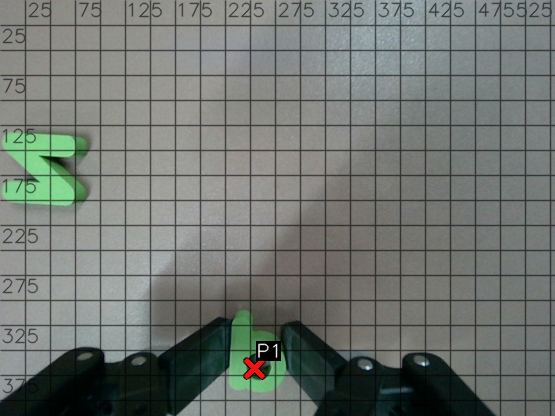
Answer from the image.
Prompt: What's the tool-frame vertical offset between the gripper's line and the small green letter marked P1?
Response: 0.2 inches down

